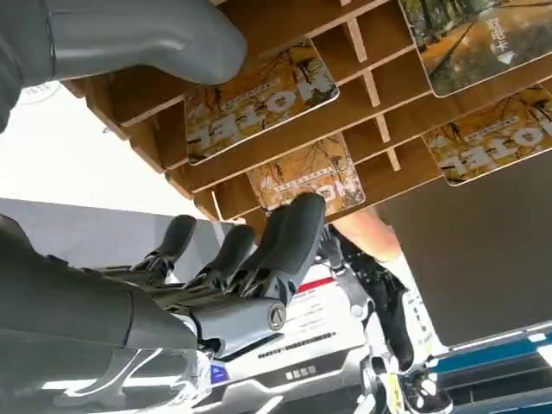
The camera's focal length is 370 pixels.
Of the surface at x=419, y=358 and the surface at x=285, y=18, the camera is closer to the surface at x=285, y=18.
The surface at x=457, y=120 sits 7.4 in from the camera.
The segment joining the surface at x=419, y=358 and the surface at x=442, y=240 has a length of 71.1 in.
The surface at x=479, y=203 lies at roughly 11.4 in from the camera.
